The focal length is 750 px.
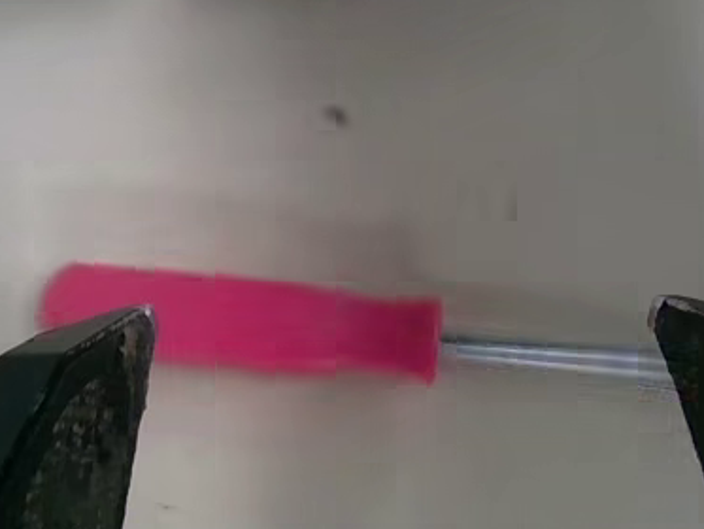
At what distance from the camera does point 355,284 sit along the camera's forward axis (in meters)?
0.160

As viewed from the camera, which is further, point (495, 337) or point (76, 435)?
point (495, 337)

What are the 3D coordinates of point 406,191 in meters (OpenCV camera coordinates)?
(0.012, -0.016, 0.162)

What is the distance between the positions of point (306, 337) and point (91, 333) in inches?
2.76

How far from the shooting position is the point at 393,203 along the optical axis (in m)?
0.162

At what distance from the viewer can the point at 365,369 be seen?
15.7cm

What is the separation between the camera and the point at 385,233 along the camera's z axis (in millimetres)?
162

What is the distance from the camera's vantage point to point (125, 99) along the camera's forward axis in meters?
0.172

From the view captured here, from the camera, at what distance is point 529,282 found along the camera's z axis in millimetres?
156

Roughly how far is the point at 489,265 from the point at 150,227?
0.247 ft

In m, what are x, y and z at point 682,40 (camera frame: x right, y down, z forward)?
(0.072, -0.049, 0.162)

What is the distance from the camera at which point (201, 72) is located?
171 millimetres

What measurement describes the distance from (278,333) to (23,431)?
8.8 centimetres

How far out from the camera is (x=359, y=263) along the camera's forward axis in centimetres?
16.1

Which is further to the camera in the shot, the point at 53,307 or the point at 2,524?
the point at 53,307

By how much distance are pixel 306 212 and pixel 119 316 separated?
0.244 feet

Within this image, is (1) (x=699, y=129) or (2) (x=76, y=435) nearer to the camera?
(2) (x=76, y=435)

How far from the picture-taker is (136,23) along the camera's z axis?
174 millimetres

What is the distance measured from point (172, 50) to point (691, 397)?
133 mm

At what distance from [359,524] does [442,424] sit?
0.086ft

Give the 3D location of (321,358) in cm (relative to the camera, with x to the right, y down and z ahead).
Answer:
(-0.6, 1.9, 14.9)
